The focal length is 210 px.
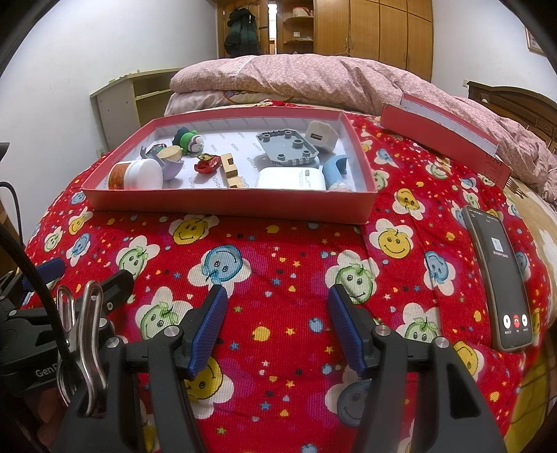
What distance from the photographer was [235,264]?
0.440 feet

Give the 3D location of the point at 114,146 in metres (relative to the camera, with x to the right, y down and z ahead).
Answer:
(-1.133, -0.605, 1.066)

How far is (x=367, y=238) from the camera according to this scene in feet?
0.488

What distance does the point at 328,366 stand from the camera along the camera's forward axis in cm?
9.3

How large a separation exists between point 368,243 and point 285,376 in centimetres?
10.5

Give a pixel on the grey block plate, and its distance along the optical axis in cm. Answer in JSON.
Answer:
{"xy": [287, 145], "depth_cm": 19.9}

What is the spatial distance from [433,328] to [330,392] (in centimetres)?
7.4

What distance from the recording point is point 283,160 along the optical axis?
0.174 metres

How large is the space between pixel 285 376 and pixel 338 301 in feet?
0.153

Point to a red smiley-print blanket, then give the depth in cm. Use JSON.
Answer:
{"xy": [279, 265], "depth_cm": 13.4}

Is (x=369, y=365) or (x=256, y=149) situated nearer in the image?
(x=369, y=365)

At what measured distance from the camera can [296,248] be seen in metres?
0.143

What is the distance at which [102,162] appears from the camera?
0.587 feet

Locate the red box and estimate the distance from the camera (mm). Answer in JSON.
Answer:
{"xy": [230, 206], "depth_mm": 150}

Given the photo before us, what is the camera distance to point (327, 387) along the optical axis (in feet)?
0.282

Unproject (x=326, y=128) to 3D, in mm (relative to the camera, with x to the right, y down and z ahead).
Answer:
(48, -107, 194)

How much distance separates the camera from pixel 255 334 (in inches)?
4.13

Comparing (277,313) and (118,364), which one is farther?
(277,313)
